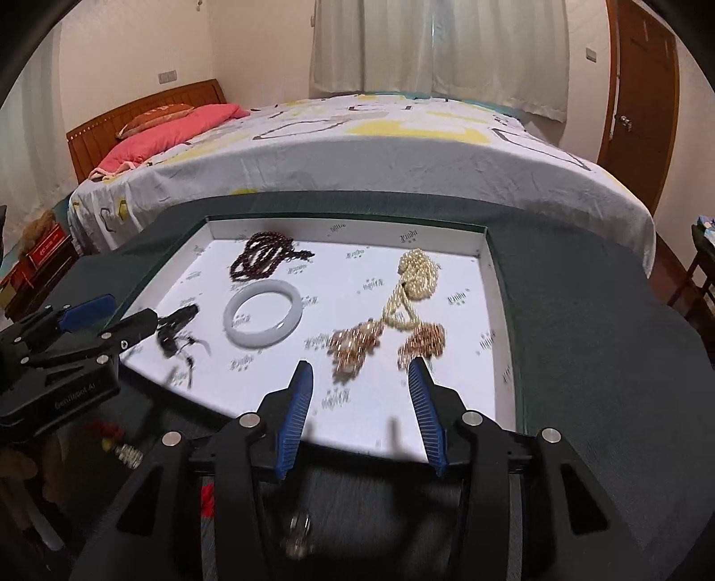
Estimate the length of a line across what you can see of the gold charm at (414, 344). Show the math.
True span ≈ 3.4 cm
Edges: (398, 350), (445, 334)
Span in pixels = √((445 - 398)² + (350 - 334)²) = 50 px
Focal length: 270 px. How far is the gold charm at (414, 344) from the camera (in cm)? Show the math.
Distance from the camera = focal length · true span / span in pixels = 270 · 3.4 / 50 = 18.4 cm
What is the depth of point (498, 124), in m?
0.661
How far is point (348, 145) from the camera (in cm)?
39.8
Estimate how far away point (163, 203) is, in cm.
53.7
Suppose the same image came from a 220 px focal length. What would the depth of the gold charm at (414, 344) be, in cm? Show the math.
Distance from the camera = focal length · true span / span in pixels = 220 · 3.4 / 50 = 15.0 cm
